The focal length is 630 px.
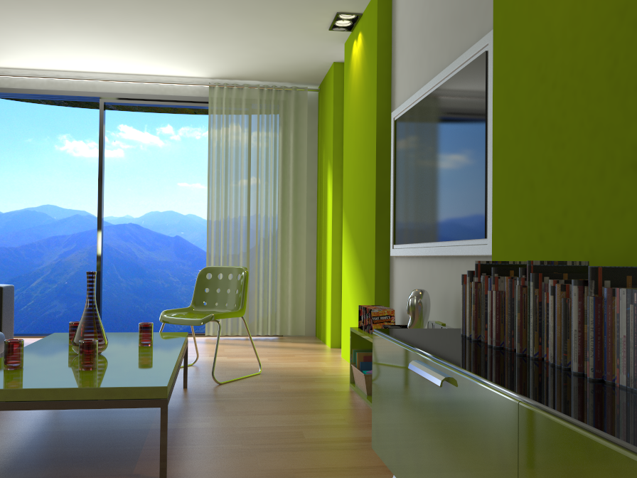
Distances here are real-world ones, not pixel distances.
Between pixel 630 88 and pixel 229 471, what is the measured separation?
1.88 m

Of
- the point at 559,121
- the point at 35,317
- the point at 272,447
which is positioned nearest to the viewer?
the point at 559,121

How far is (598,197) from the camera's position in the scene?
1.77 meters

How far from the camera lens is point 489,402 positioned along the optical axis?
4.06 ft

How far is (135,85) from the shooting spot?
21.1 ft

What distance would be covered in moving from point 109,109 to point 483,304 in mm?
11710

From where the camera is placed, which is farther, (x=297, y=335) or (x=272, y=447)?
(x=297, y=335)

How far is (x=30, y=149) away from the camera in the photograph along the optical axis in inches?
461

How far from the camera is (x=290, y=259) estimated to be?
648 cm

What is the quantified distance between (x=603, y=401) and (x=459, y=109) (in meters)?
2.08

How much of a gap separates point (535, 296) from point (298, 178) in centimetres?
509

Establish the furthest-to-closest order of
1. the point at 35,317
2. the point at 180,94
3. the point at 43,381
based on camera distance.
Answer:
the point at 35,317, the point at 180,94, the point at 43,381

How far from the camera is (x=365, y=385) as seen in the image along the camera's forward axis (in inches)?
145

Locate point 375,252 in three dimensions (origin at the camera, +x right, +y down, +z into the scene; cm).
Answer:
(38, 9, 421)

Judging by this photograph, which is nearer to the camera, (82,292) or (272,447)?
(272,447)

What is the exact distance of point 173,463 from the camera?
2482 mm

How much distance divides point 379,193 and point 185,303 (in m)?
8.96

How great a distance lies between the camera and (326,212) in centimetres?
609

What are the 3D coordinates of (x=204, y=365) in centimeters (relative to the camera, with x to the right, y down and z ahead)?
(-86, 96, 472)

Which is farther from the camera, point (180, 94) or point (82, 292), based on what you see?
point (82, 292)

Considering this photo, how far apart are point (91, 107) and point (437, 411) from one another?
1204 centimetres

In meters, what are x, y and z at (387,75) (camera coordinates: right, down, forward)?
(0.46, -1.09, 4.26)

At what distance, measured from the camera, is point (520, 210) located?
221 centimetres
